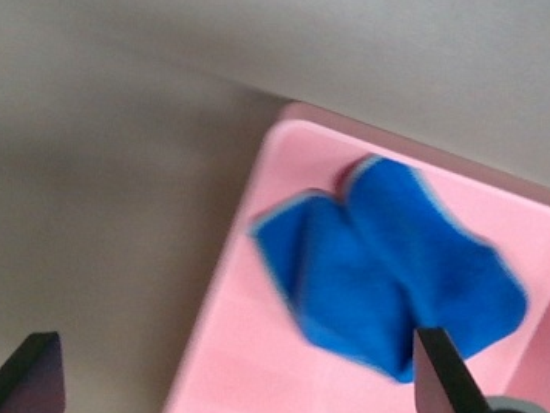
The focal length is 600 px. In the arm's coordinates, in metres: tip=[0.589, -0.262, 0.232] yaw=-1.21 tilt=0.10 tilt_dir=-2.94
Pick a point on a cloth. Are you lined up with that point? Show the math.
Cloth: at (383, 273)
Where the gripper would land: (260, 176)
Error right in the image ≈ 0.071 m
Error up in the image ≈ -0.073 m
Image right, in the arm's axes = (cos(yaw), sin(yaw)) = (cos(-1.21), sin(-1.21)) = (0.353, -0.936)
Image up, in the arm's axes = (-sin(yaw), cos(yaw)) = (0.936, 0.353)
Move = error right · image right + error up · image up = 0.071 · (0.353, -0.936) + (-0.073) · (0.936, 0.353) = (-0.043, -0.092) m
Target = tip + move = (0.589, -0.262) + (-0.043, -0.092) = (0.546, -0.354) m
Distance to move = √((-0.043)² + (-0.092)²) = 0.102 m
Lined up (within 0.02 m)? 0.102 ≥ 0.02, so no
